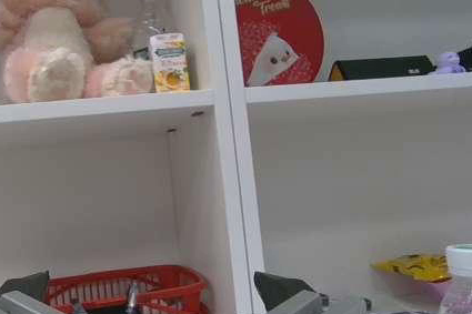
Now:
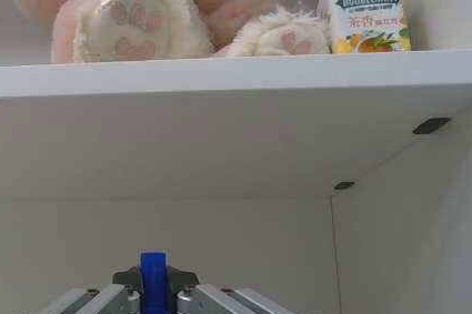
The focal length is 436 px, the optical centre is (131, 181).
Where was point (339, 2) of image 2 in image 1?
[156, 52]
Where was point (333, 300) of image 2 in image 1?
[172, 191]
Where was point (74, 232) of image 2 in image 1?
[17, 172]
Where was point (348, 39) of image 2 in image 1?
[160, 73]
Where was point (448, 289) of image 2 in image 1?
[206, 183]
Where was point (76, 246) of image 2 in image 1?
[19, 180]
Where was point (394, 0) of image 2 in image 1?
[181, 52]
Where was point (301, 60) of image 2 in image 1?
[137, 100]
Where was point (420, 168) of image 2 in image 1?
[197, 129]
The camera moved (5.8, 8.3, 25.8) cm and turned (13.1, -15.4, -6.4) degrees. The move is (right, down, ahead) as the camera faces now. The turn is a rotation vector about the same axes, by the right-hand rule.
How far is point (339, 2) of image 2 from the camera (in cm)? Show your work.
In image 1: (156, 52)
Lens distortion: small
With the camera's turn undone = (156, 52) rotated by (-13.1, 15.4, 6.4) degrees = (284, 162)
Disparity in y = 162 - 2 = 160 px
Pixels from centre = 162 - 181 = -19 px
Depth = (focal length · move down - pixels from centre · move ahead) / disparity = (436 · 8.3 - (-19) · 25.8) / 160 = (3618.8 - (-490.2)) / 160 = 4109 / 160 = 25.7 cm
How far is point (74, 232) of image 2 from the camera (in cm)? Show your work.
In image 1: (17, 172)
Lens distortion: small
With the camera's turn undone = (17, 172) rotated by (-13.1, 15.4, 6.4) degrees = (132, 266)
Disparity in x = 132 - 74 = 58 px
Pixels from centre = 132 - 131 = 1 px
Depth = (focal length · move right - pixels from centre · move ahead) / disparity = (436 · 5.8 - 1 · 25.8) / 58 = (2528.8 - 25.8) / 58 = 2503 / 58 = 43.2 cm
